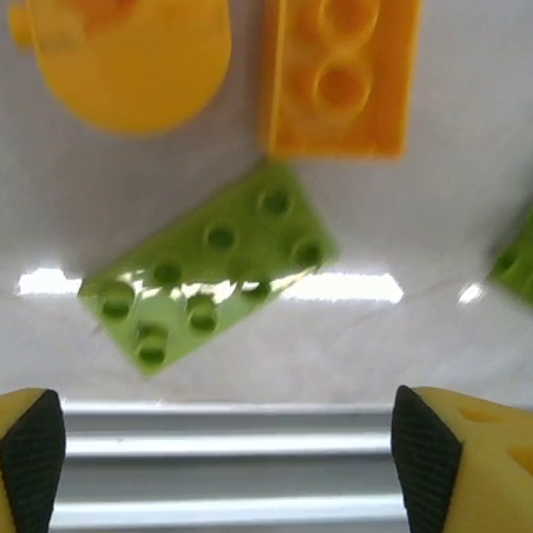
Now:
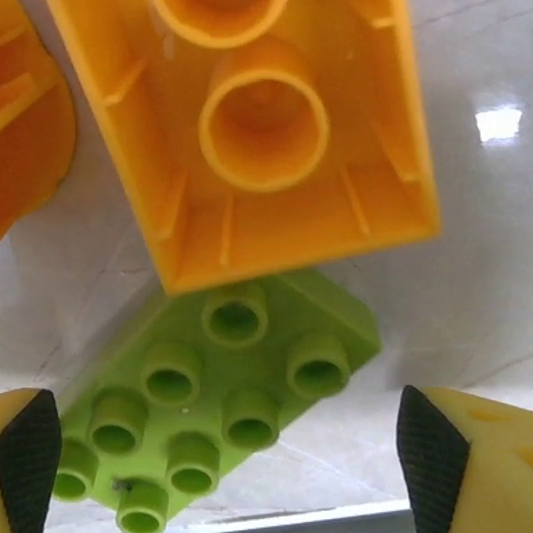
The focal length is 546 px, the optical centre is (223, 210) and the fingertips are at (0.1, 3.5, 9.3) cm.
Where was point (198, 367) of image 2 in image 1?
[241, 234]
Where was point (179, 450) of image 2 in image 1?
[196, 305]
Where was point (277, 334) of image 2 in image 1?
[292, 224]
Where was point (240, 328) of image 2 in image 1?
[275, 212]
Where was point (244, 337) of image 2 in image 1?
[275, 218]
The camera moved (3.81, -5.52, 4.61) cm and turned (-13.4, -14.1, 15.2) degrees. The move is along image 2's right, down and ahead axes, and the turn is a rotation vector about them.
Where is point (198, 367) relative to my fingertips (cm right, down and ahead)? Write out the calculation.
In image 1: (241, 234)
Lens distortion: small
Without the rotation = (241, 234) rotated by (13.4, 14.1, -15.2) degrees = (369, 80)
Parallax in y = 80 - 367 = -287 px
Pixels from centre = 80 - 210 = -130 px
Depth = (focal length × move down - pixels from centre × move ahead) / parallax = (546 × (-5.52) - (-130) × 4.61) / (-287) = (-3013.92 - (-599.3)) / (-287) = -2414.62 / (-287) = 8.4 cm
Right of the camera = (x - centre x) × depth / focal length = (198 - 223) × 8.4 / 546 = -0.4 cm
Down from the camera = (y - centre y) × depth / focal length = (367 - 210) × 8.4 / 546 = 2.4 cm
From the fingertips = (right, down, depth) - fingertips = (-0.4, 2.4, 8.4) - (0.1, 3.5, 9.3) = (-0.5, -1.1, -0.9) cm
If I closed now, would that point be between the fingertips? maybe
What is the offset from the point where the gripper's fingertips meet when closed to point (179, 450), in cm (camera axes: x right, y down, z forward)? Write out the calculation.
In image 1: (196, 305)
Lens distortion: small
Without the rotation = (196, 305) rotated by (13.4, 14.1, -15.2) degrees = (340, 164)
Parallax in y = 164 - 450 = -286 px
Pixels from centre = 164 - 210 = -46 px
Depth = (focal length × move down - pixels from centre × move ahead) / parallax = (546 × (-5.52) - (-46) × 4.61) / (-286) = (-3013.92 - (-212.06)) / (-286) = -2801.86 / (-286) = 9.8 cm
Right of the camera = (x - centre x) × depth / focal length = (179 - 223) × 9.8 / 546 = -0.8 cm
Down from the camera = (y - centre y) × depth / focal length = (450 - 210) × 9.8 / 546 = 4.3 cm
From the fingertips = (right, down, depth) - fingertips = (-0.8, 4.3, 9.8) - (0.1, 3.5, 9.3) = (-0.9, 0.8, 0.5) cm
If I closed now, would that point be between the fingertips? yes
